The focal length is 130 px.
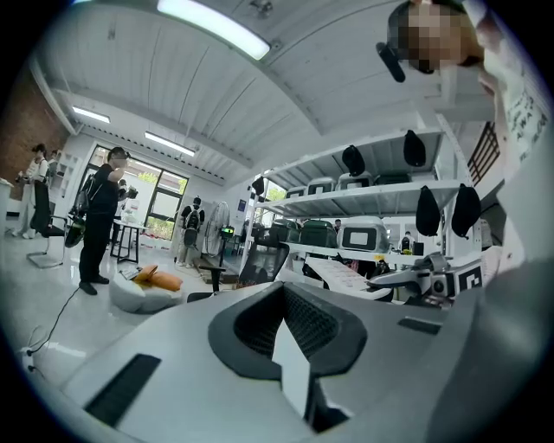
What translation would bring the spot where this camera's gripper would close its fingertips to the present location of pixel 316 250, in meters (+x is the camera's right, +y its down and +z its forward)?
(0.254, 0.159, 0.784)

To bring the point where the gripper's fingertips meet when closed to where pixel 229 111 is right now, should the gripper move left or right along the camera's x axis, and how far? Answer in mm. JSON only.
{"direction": "left", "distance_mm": 811}

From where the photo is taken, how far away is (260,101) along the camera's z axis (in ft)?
4.90

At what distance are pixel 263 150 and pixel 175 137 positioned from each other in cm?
200.4

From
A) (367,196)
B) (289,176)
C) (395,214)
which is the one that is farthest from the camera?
(289,176)

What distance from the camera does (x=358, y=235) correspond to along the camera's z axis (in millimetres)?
784

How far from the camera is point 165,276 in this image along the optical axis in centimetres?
122.1

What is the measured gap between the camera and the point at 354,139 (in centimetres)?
158.2

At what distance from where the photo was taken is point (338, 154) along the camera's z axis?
1.02 m

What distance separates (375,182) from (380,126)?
1302mm

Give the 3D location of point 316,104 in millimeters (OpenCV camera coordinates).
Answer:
(508, -1602, 1409)

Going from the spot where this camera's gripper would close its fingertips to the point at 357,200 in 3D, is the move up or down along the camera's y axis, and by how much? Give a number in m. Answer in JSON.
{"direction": "up", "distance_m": 0.213}

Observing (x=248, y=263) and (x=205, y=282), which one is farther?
(x=205, y=282)

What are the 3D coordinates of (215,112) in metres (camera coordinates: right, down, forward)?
(-1.062, -1.810, 1.699)

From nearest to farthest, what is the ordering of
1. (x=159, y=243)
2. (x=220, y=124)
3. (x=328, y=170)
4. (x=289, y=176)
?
(x=328, y=170), (x=289, y=176), (x=220, y=124), (x=159, y=243)

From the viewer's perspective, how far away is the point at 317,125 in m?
1.68

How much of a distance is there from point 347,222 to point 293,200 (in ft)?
1.70

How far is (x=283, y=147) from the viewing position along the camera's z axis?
245.6cm

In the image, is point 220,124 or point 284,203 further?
point 220,124

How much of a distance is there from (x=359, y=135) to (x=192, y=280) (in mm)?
3594

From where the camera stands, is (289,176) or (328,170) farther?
(289,176)

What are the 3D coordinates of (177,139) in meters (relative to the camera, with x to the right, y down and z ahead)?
(-2.247, -1.797, 2.193)

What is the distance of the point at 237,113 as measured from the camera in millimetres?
1732

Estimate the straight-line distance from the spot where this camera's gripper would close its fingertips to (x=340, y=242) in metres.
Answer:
0.88

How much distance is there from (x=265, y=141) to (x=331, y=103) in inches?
55.83

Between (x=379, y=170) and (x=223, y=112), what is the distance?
238.9cm

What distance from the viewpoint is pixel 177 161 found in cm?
326.3
